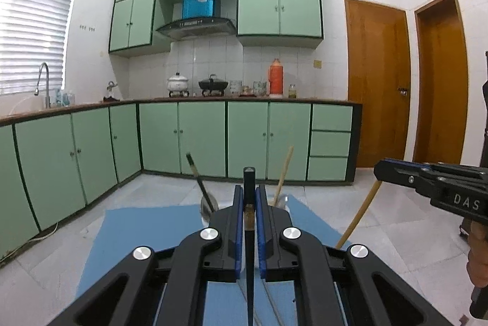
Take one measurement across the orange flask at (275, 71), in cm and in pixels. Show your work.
True span ≈ 32.9 cm
Edge pixels: (275, 58), (275, 95)
Span in pixels = 95 − 58 = 37 px
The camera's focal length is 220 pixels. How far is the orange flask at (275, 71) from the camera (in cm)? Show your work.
Distance from the camera = focal length × true span / span in pixels = 220 × 32.9 / 37 = 195.6 cm
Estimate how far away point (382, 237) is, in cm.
108.4
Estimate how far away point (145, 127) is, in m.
2.014
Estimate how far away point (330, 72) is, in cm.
220.0
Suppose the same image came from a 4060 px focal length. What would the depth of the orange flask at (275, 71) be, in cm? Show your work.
Distance from the camera = focal length × true span / span in pixels = 4060 × 32.9 / 37 = 3610.1 cm
